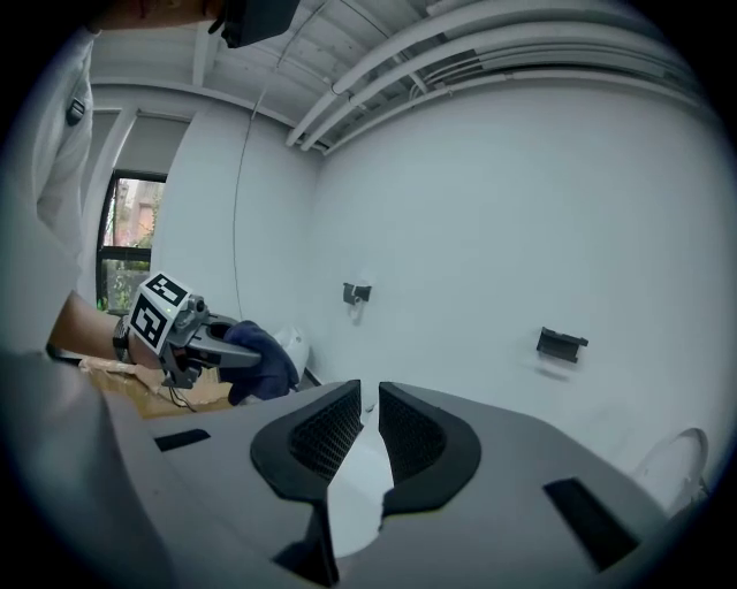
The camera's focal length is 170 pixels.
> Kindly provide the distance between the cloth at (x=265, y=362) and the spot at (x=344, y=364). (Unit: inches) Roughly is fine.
46 in
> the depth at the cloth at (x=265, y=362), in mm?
218 mm
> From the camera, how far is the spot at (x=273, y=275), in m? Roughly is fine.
1.66 m
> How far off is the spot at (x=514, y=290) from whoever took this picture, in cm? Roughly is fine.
60 cm
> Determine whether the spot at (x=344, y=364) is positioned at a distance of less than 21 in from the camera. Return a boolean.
false
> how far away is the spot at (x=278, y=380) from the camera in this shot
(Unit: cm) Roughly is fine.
22 cm
